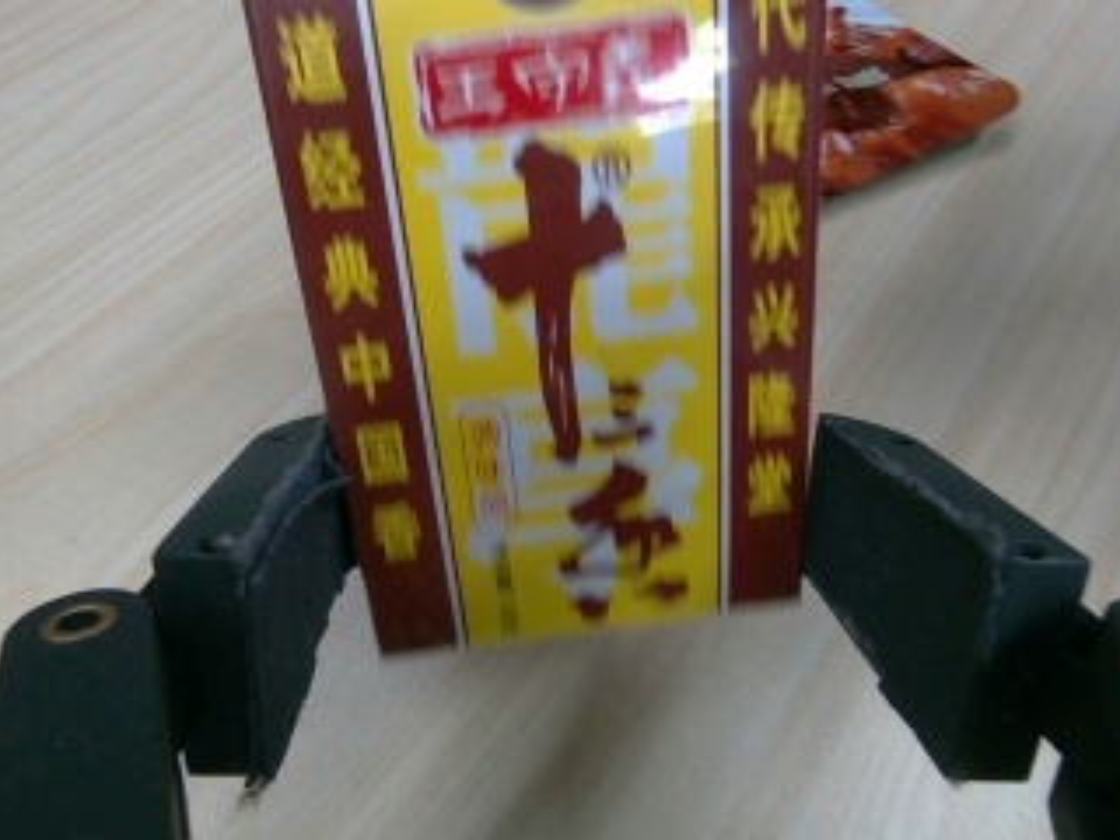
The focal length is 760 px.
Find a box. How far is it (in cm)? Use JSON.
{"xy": [551, 169], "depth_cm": 7.6}
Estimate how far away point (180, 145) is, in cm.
23.0
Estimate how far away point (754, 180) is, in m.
0.08
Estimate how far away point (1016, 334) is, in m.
0.18
